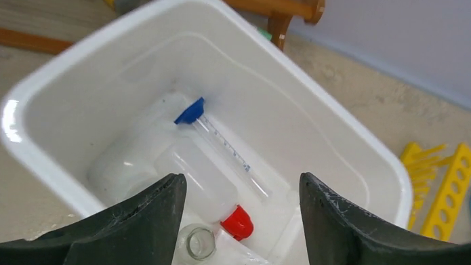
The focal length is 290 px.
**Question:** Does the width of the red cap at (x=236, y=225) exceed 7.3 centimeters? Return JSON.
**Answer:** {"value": false}

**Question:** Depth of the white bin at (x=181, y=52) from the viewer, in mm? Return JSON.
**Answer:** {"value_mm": 358}

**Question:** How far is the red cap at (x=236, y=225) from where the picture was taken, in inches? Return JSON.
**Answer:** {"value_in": 14.4}

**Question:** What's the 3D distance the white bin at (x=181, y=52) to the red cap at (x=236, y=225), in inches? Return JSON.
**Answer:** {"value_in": 8.9}

